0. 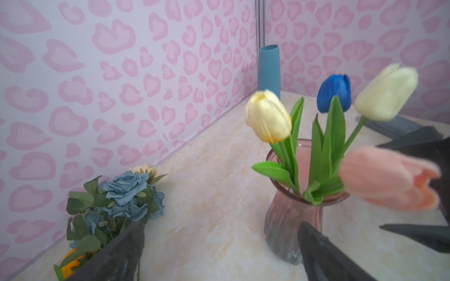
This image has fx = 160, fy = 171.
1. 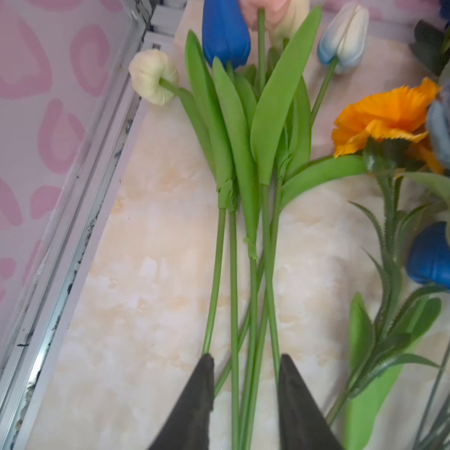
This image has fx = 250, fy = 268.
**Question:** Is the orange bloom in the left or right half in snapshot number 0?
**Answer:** Left.

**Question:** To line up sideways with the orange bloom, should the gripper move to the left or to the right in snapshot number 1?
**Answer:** Right.

